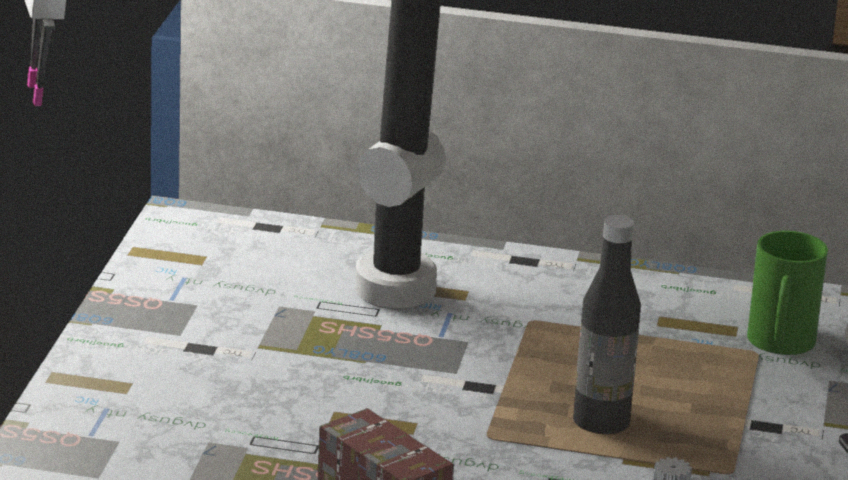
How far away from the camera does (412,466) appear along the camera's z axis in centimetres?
269.2

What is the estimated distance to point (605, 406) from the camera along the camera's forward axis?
288.5cm

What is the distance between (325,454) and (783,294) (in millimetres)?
567

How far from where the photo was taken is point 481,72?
3.384 meters

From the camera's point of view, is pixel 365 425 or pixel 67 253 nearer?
pixel 365 425

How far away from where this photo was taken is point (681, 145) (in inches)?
132.91

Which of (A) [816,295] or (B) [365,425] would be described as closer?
(B) [365,425]

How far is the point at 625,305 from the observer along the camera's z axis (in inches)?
111.79

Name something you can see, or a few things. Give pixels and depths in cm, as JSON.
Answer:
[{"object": "mug", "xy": [787, 292], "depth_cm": 301.3}]

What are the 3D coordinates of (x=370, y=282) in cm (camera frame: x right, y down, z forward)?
(-5.9, 4.7, 311.9)

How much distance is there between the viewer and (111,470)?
2.793 m

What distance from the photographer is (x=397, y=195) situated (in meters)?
3.064

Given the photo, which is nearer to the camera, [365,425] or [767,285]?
[365,425]

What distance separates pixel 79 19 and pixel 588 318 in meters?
2.813

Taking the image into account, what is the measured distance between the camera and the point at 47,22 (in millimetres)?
3239

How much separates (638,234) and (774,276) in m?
0.418

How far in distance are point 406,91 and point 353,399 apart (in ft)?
1.121

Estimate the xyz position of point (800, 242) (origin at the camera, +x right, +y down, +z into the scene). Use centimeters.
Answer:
(41.5, 0.3, 309.4)
